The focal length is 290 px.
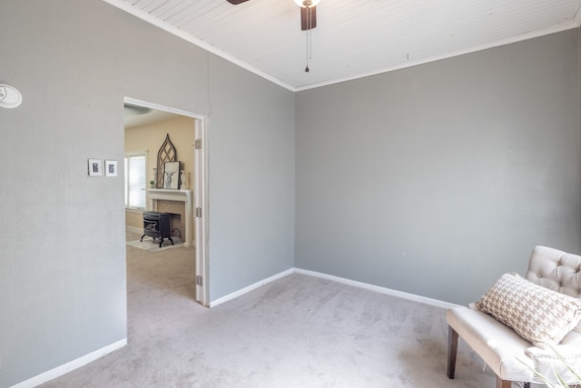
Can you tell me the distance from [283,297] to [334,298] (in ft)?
1.93

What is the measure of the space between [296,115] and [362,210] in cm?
169

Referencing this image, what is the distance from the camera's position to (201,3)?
7.41 feet

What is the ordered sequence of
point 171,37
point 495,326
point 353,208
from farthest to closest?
point 353,208 → point 171,37 → point 495,326

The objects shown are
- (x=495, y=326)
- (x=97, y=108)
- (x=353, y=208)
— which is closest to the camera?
(x=495, y=326)

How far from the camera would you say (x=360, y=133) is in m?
3.65

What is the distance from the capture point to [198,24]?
2.58 meters

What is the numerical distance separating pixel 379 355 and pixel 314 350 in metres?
0.51

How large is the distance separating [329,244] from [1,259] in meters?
3.19

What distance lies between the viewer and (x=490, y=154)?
288 centimetres

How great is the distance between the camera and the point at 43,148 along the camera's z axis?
1.91 metres

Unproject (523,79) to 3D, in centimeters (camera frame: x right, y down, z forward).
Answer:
(221, -109, 269)

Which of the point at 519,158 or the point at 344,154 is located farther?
the point at 344,154

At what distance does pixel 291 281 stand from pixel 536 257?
106 inches

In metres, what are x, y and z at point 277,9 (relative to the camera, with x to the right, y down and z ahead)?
(-0.10, -1.50, 2.30)

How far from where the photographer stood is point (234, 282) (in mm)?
3373

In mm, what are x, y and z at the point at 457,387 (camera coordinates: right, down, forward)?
(1105, 1279, 1944)

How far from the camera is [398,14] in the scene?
235cm

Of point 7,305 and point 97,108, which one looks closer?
point 7,305

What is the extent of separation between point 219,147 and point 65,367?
2174 mm

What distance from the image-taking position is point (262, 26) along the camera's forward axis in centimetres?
257

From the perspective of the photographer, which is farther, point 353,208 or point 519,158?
point 353,208

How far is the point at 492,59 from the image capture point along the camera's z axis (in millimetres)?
2818
